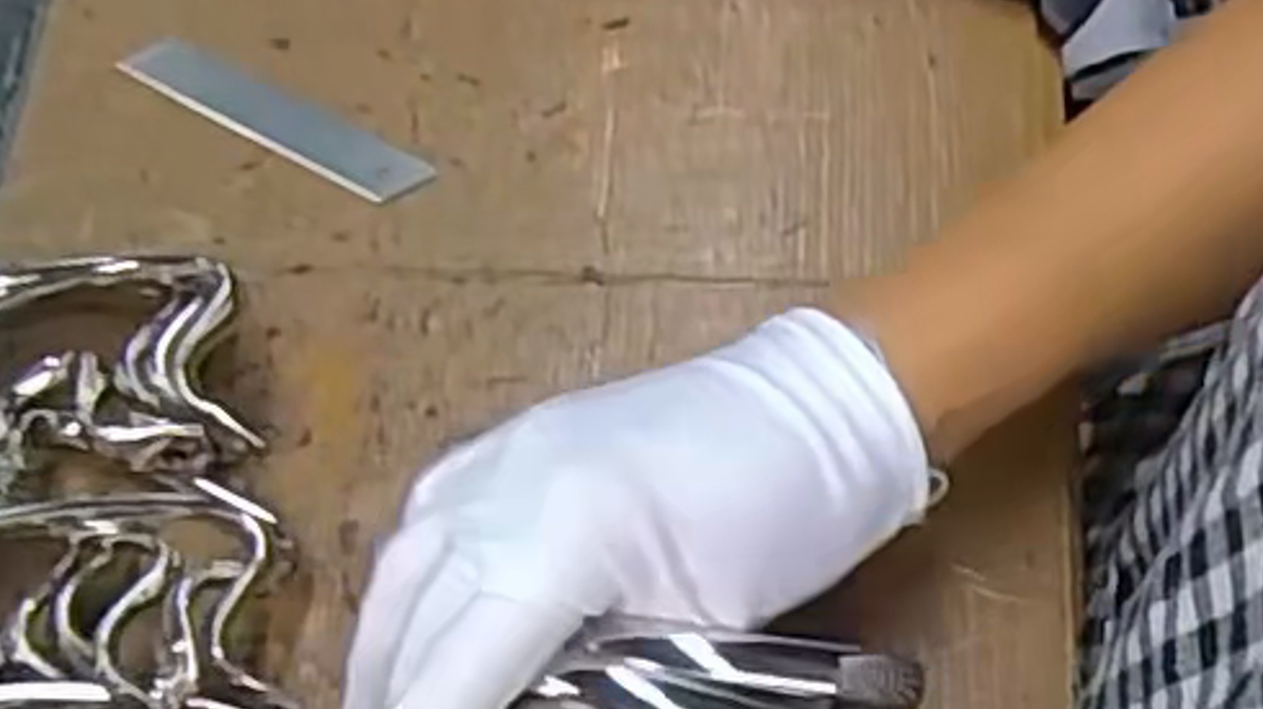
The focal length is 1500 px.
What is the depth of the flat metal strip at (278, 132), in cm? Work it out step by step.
Edges: (142, 50), (418, 190)
Physical size ≈ 9.4 cm
Size in pixels = √((418 − 142)² + (190 − 50)²) = 309 px
Distance = focal length × physical size ÷ size in pixels = 1500 × 9.4 ÷ 309 = 45.6 cm
